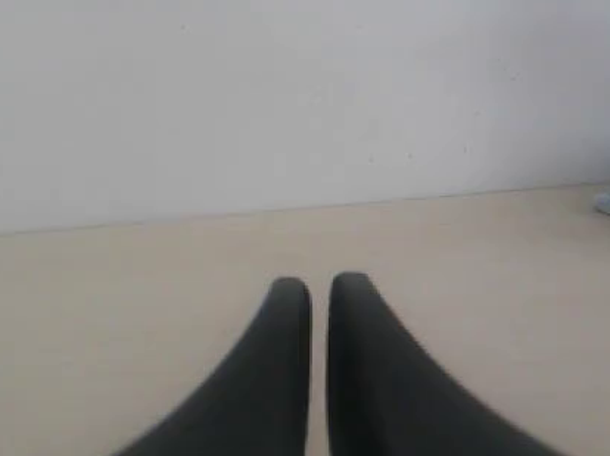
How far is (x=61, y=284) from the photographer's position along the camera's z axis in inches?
24.29

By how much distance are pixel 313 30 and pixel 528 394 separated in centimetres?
36.2

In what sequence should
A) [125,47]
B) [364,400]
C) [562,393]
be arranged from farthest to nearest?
[125,47] → [562,393] → [364,400]

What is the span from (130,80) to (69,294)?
0.197m

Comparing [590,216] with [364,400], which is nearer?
[364,400]

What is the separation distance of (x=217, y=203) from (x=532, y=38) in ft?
1.094

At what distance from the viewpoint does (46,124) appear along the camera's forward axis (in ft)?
2.183

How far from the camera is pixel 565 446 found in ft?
1.297

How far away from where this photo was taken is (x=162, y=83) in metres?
0.652

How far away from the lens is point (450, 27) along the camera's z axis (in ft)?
2.099

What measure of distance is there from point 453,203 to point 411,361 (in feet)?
2.022

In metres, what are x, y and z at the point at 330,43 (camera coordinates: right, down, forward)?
(0.023, -0.167, 0.642)

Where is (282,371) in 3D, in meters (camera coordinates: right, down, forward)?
(-0.003, 0.016, 0.086)

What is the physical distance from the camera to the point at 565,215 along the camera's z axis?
64.5 centimetres

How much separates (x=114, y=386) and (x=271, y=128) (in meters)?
0.288

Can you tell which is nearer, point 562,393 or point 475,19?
point 562,393

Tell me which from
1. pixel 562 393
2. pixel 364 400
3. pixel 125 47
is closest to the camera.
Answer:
pixel 364 400

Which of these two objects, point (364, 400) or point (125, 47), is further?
point (125, 47)

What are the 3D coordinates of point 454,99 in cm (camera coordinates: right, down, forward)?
(14.0, -12.1, 66.9)

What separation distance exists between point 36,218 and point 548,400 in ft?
1.635

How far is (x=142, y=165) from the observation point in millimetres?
686

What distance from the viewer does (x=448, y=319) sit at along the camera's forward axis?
0.512 metres

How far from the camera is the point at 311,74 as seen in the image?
2.144 ft
